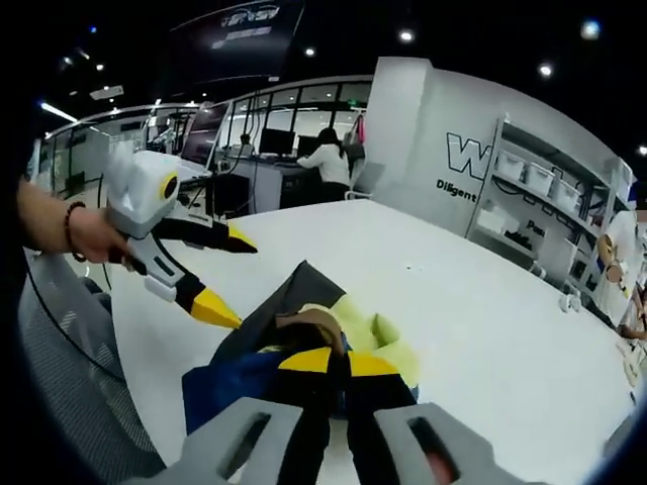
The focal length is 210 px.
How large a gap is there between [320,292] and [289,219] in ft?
1.36

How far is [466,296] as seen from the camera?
0.44 metres

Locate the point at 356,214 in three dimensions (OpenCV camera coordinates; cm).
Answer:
(8.0, -15.4, 84.2)

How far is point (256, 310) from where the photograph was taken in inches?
10.66

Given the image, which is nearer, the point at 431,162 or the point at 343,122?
the point at 431,162

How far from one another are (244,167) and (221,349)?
259.0cm

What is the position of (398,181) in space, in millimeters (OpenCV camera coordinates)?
(748, -863, 2384)

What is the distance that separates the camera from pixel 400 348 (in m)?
0.22

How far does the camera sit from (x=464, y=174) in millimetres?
2105

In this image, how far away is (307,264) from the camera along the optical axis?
1.063 feet

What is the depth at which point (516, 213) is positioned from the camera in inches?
72.34

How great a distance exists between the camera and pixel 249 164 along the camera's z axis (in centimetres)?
222.4

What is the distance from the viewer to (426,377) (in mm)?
237

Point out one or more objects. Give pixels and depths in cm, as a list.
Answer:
- broad white worktop (485,303): 42.6 cm

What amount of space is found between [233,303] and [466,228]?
2.67 meters

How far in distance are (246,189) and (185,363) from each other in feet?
8.15

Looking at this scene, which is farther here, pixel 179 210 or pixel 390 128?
pixel 390 128

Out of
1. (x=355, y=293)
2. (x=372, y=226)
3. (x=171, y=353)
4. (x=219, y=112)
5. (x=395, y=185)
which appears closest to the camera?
(x=171, y=353)
